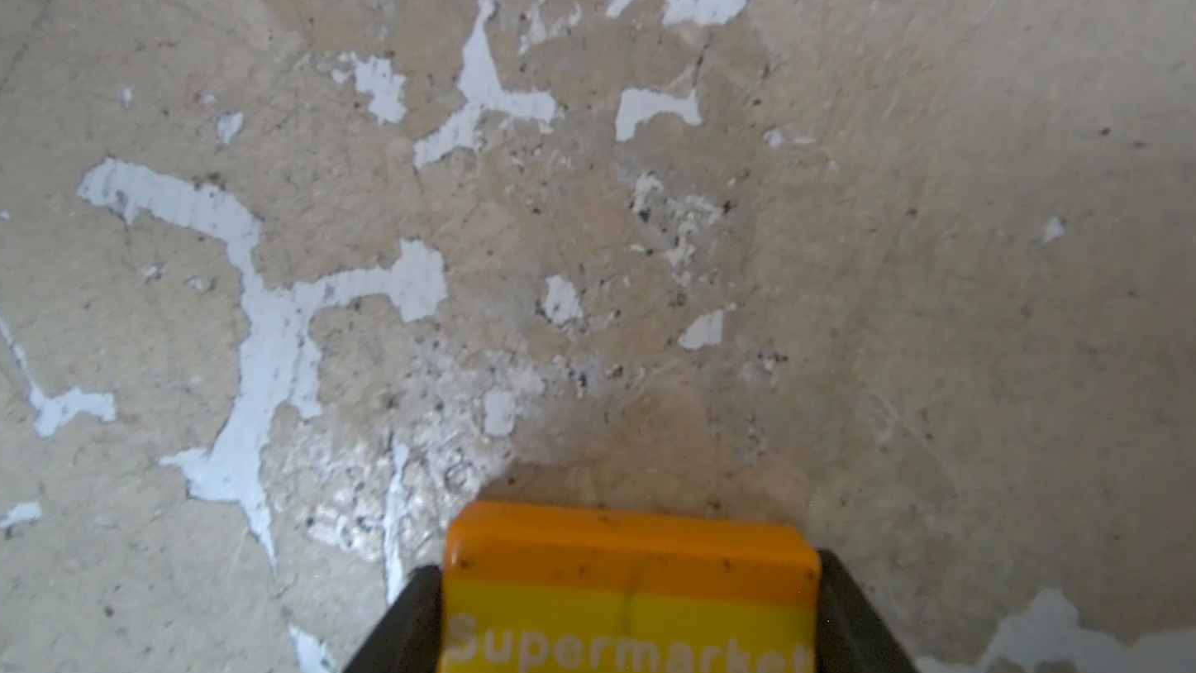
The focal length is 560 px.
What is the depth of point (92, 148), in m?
0.106
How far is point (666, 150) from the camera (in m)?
0.103
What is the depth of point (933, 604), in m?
0.098
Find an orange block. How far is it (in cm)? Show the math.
Pixel: (630, 627)
Opposite edges: (444, 612), (813, 644)
Apparent size = sqrt((813 - 444)^2 + (644 - 612)^2) = 370 px
Physical size ≈ 5.3 cm
Distance = focal length * physical size / apparent size = 560 * 5.3 / 370 = 8.0 cm
